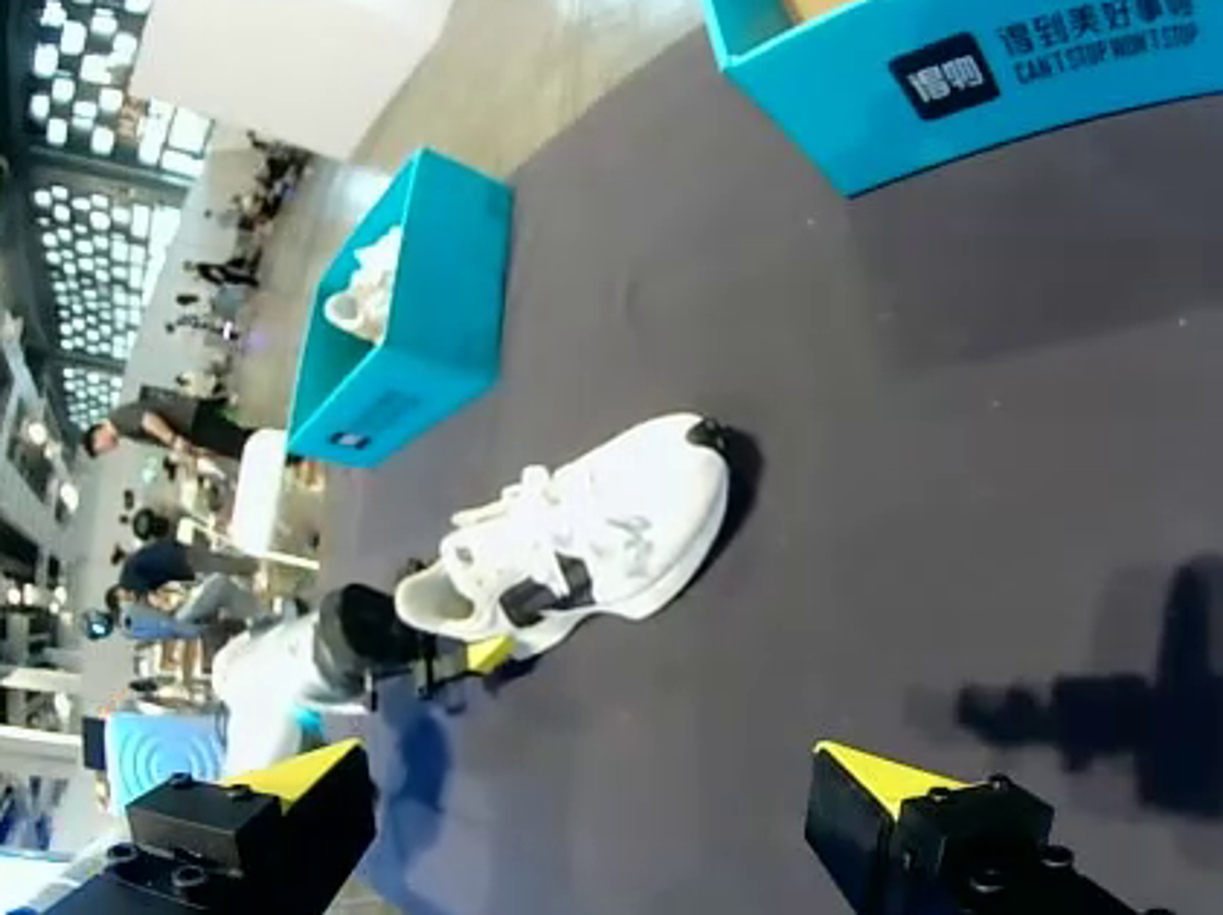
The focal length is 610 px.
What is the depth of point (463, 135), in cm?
299.3
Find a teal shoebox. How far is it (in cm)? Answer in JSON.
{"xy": [367, 399], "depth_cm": 66.1}
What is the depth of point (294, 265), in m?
5.667
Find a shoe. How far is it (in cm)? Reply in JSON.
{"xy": [614, 530], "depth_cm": 37.0}
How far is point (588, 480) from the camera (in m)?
0.386
